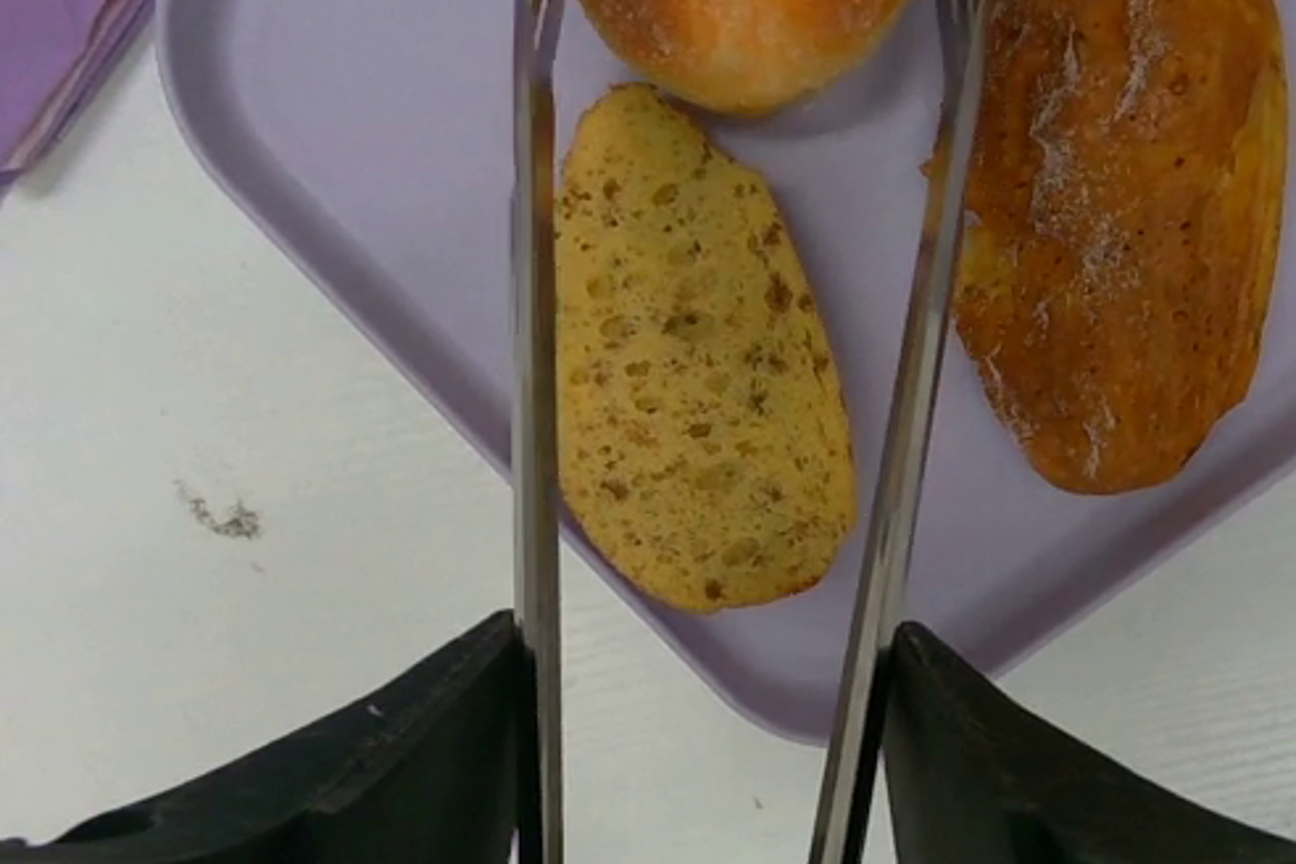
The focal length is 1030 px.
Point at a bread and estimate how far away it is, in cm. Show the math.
Position in the image: (704, 412)
Edges: (693, 125), (714, 609)
Apparent size = sqrt((714 - 693)^2 + (609 - 125)^2) = 484 px
Real size: about 9.3 cm
Depth = focal length * real size / apparent size = 1030 * 9.3 / 484 = 19.8 cm
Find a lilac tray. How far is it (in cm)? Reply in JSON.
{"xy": [335, 1], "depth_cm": 20.3}
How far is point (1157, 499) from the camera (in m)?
0.22
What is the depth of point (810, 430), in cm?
19.6
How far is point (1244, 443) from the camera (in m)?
0.21
